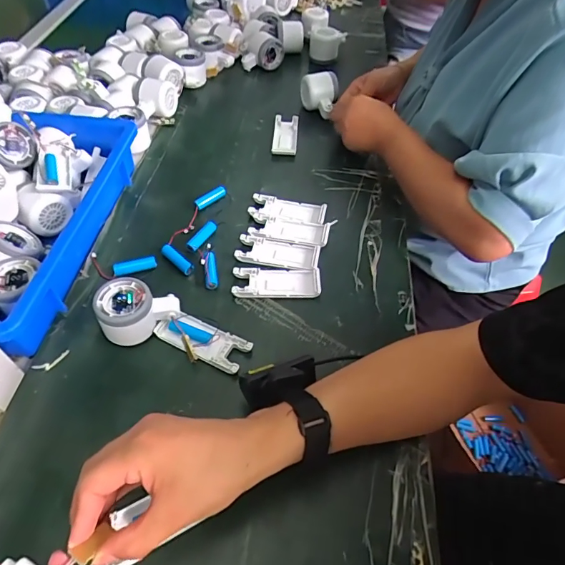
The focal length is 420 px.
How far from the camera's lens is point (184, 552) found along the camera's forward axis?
0.344 m

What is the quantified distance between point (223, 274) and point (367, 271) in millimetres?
182

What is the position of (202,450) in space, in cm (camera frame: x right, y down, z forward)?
(-5.6, 11.9, 29.7)

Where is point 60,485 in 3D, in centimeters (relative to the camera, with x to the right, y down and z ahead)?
(-18.9, 17.3, 35.7)

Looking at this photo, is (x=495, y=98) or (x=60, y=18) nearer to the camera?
(x=495, y=98)

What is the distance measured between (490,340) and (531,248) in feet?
1.246

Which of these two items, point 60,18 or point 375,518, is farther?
point 60,18

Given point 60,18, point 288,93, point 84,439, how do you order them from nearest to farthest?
point 84,439 < point 288,93 < point 60,18

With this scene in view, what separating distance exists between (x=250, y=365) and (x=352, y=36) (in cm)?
82.5

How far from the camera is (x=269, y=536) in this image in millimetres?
357

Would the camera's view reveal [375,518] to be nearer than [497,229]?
Yes

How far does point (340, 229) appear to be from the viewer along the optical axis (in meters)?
0.579

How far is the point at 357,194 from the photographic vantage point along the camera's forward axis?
633 millimetres

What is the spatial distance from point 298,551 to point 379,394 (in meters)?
0.146

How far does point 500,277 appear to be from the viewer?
0.714 meters

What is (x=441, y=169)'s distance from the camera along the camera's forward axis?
0.539m

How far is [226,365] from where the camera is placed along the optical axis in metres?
0.442

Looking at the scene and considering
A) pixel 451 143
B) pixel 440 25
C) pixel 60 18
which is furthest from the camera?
pixel 60 18

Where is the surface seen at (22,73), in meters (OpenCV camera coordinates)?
(-0.466, -0.375, 0.751)

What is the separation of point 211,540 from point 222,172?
0.487m

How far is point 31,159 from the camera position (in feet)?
1.846

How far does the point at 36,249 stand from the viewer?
0.493 metres

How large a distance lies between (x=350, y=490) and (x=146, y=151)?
0.573m
